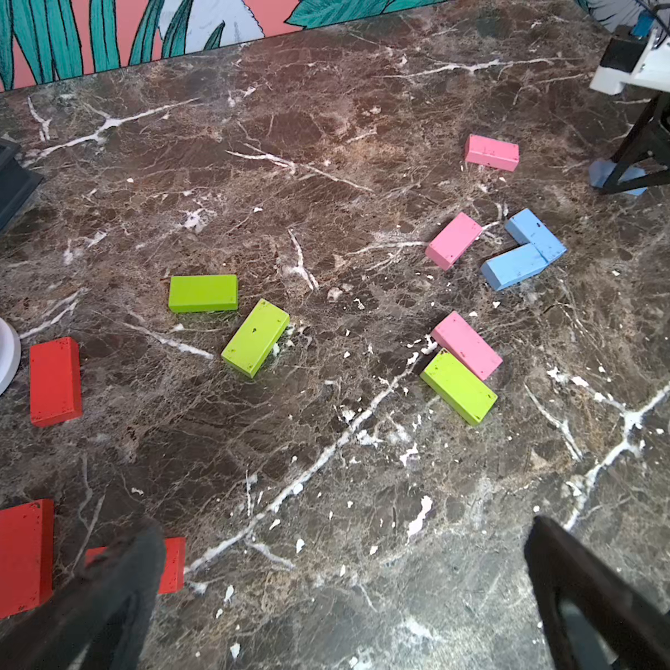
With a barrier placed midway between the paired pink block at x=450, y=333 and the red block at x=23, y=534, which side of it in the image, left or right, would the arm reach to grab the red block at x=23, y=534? Left
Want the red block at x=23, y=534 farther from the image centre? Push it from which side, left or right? Right
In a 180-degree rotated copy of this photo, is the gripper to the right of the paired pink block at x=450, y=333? Yes
